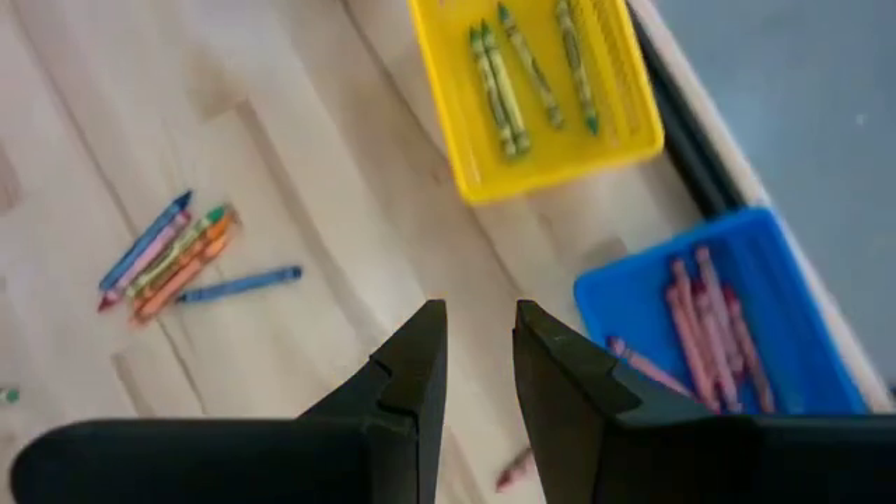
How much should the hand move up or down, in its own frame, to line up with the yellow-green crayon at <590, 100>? Up by 4.3 centimetres.
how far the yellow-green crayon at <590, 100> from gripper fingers About 22.9 centimetres.
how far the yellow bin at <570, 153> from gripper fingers About 21.5 centimetres.
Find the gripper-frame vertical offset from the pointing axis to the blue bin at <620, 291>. Down by 7.3 centimetres.
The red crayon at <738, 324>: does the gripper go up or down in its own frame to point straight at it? Down.
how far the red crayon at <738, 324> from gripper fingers About 24.4 centimetres.
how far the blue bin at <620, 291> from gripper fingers About 21.1 centimetres.
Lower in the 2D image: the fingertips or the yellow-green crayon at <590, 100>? The fingertips.
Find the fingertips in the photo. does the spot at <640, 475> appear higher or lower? Lower.
